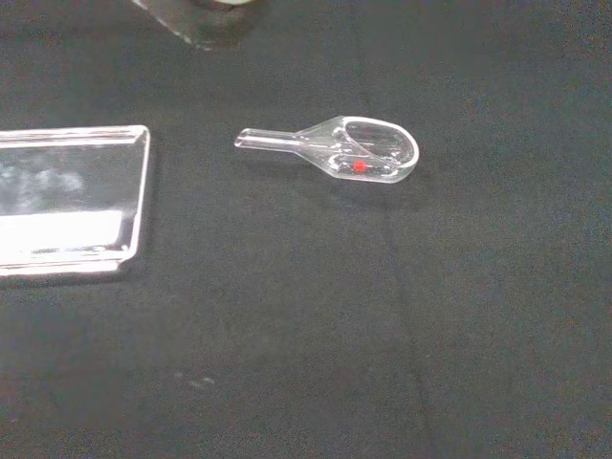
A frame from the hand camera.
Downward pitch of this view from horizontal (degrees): 54°
